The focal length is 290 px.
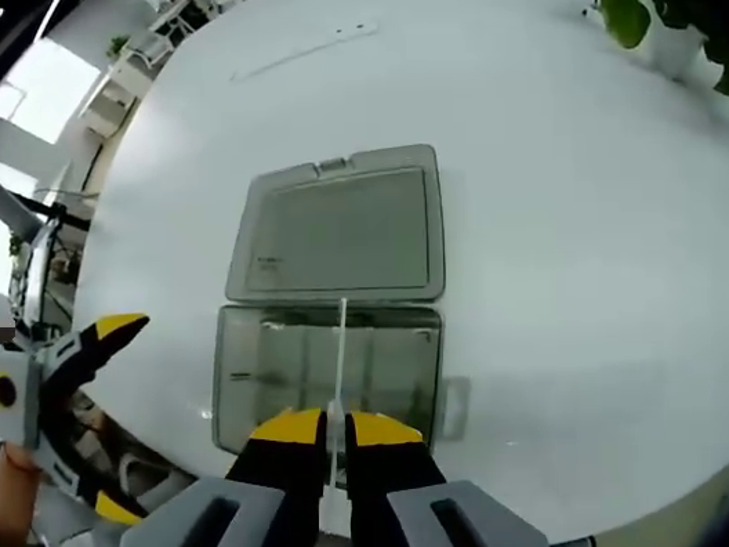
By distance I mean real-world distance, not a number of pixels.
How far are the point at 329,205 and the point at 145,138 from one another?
574 mm

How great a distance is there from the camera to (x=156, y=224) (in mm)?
341

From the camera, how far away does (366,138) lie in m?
0.251

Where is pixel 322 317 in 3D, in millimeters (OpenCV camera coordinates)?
(-31, 32, 212)

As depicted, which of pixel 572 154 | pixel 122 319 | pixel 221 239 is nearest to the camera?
pixel 122 319

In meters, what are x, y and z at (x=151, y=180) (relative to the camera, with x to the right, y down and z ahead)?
(-0.363, -0.166, 0.388)

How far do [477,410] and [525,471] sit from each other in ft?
0.208

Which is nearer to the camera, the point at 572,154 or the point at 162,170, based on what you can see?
the point at 572,154

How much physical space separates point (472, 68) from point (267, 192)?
0.248 m

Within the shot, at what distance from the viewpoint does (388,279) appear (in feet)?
0.603

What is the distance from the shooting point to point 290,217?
22.6 cm

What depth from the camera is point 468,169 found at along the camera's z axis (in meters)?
0.213

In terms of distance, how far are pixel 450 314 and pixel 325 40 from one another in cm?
40.9

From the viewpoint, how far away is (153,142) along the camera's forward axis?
0.433m

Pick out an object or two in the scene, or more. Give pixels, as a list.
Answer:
- thin clear plastic divider [343, 346]

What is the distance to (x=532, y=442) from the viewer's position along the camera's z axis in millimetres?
150

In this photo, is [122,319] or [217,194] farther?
[217,194]

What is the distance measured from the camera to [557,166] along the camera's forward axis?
0.618 ft
